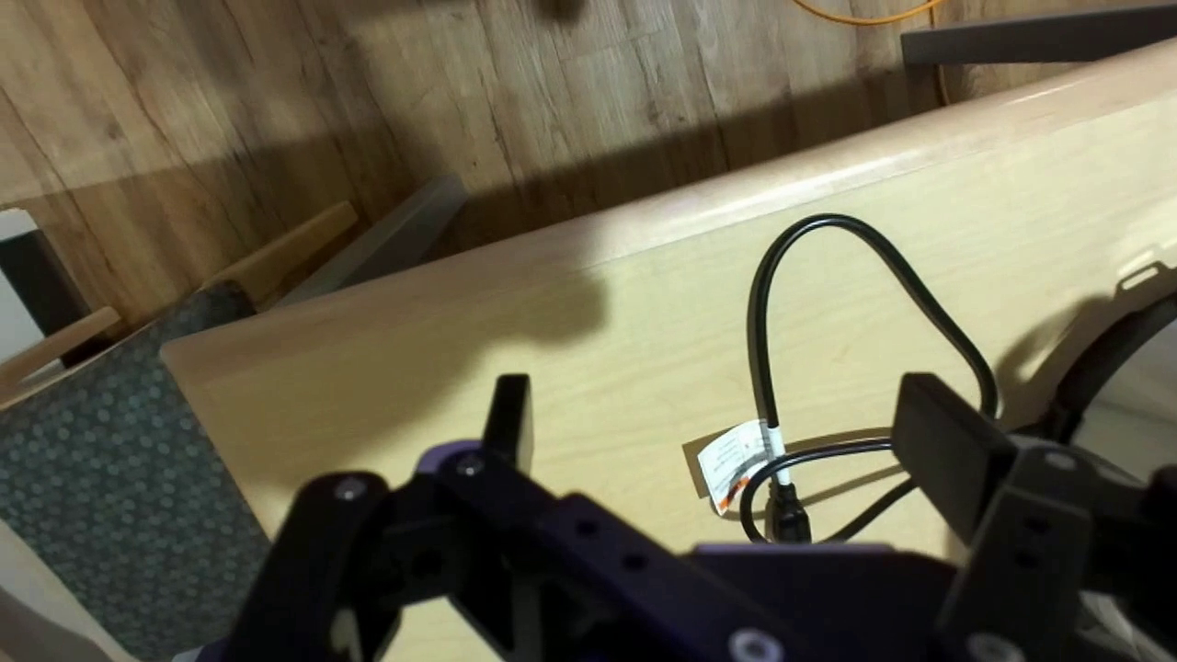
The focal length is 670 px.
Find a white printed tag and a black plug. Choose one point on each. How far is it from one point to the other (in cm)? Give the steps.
White printed tag: at (733, 456), depth ≈ 44.8 cm
Black plug: at (786, 511), depth ≈ 44.9 cm
Difference in the image plane ≈ 5.1 cm
Depth difference = 44.9 - 44.8 = 0.1 cm
Straight-line distance = √(difference in the image plane² + depth difference²) = √(5.1² + 0.1²) = 5.1 cm
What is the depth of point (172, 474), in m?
0.82
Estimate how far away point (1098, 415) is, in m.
0.39
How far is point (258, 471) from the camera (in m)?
0.46
